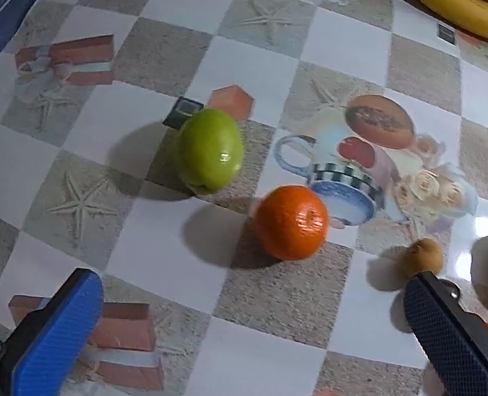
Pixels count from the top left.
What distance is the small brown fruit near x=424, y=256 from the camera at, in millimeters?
It's roughly 186 mm from the lens.
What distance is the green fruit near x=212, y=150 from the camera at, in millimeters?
It's roughly 189 mm from the lens.
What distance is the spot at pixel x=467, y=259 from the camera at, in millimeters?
It's roughly 208 mm from the lens.
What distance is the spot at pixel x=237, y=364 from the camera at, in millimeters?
It's roughly 185 mm from the lens.
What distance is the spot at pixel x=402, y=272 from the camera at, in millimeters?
It's roughly 205 mm from the lens.
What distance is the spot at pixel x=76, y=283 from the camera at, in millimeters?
It's roughly 97 mm from the lens.
